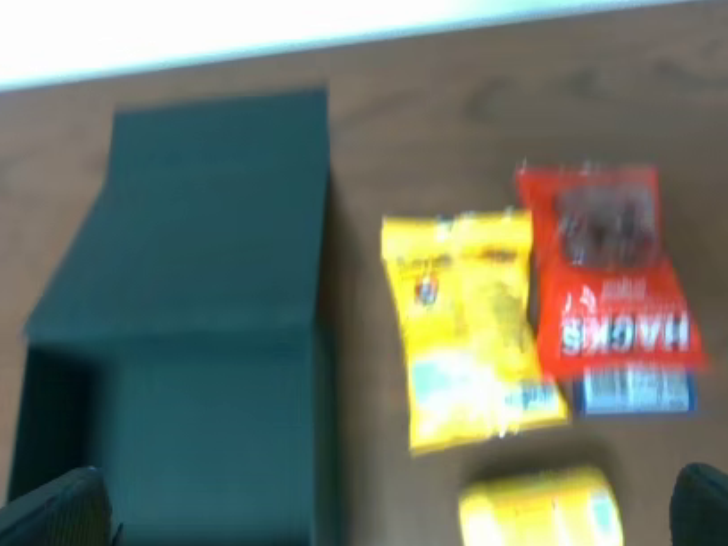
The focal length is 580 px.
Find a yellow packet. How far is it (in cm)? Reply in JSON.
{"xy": [455, 259], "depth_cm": 42.9}
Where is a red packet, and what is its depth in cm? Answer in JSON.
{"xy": [614, 320], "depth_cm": 40.5}
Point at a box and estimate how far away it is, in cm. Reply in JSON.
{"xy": [179, 386], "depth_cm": 44.6}
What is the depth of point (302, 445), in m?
0.42
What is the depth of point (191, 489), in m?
0.42
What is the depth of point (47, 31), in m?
0.53
